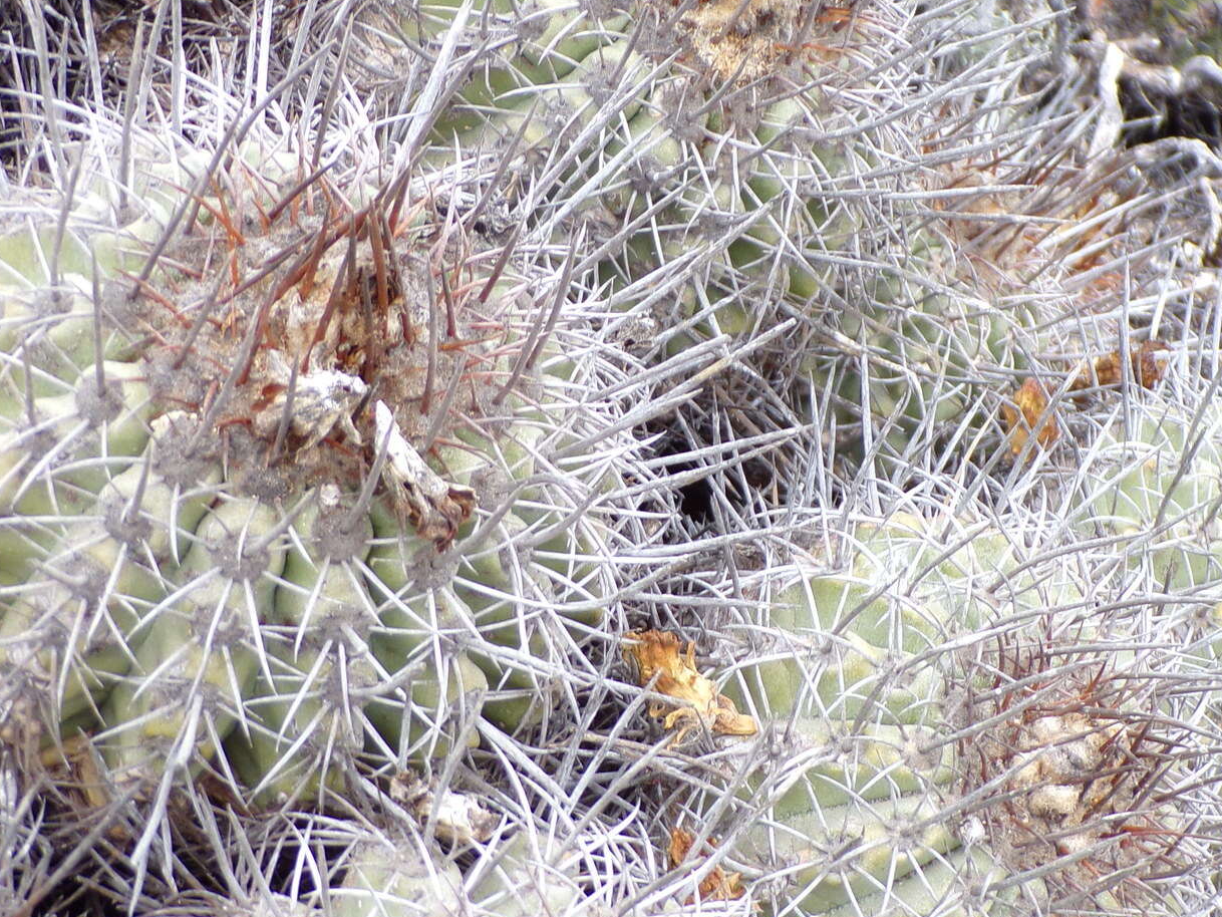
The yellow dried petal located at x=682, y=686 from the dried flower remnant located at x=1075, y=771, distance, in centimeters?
5.7cm

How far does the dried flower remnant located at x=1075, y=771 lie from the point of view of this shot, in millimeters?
266mm

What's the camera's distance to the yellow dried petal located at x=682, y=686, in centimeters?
27.7cm

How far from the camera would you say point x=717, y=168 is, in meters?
0.284m

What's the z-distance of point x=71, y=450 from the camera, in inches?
8.5in

